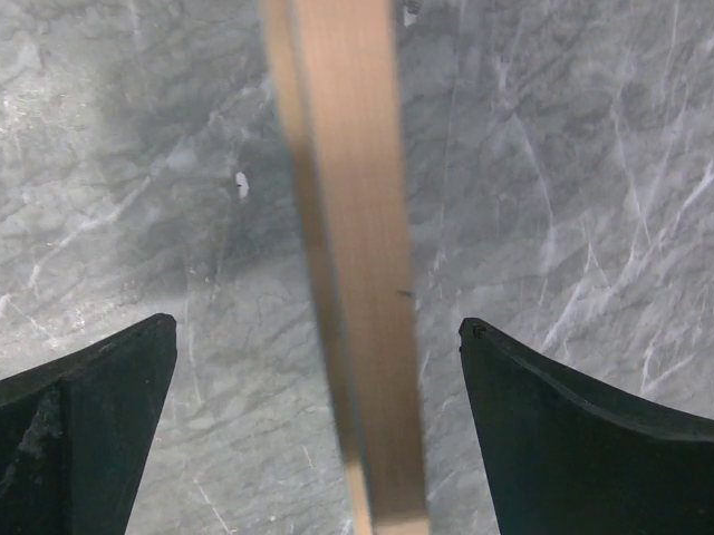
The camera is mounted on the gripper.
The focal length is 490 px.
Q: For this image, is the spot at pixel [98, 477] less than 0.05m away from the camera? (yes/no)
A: No.
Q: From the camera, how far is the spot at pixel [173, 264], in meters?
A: The distance between the camera and the spot at pixel [173, 264] comes out to 0.158m.
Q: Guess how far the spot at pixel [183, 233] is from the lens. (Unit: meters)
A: Judging by eye, the spot at pixel [183, 233] is 0.154m from the camera.
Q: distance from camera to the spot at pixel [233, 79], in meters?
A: The camera sees the spot at pixel [233, 79] at a depth of 0.140m.
